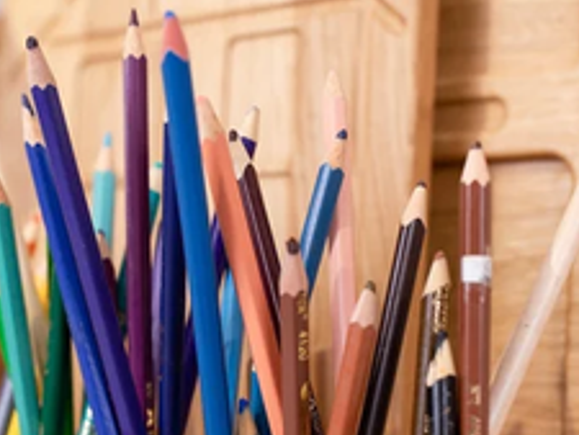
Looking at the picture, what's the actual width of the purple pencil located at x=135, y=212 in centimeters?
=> Approximately 0.7 centimetres.
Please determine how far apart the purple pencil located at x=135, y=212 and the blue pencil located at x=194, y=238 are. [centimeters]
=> Around 3.6 centimetres.
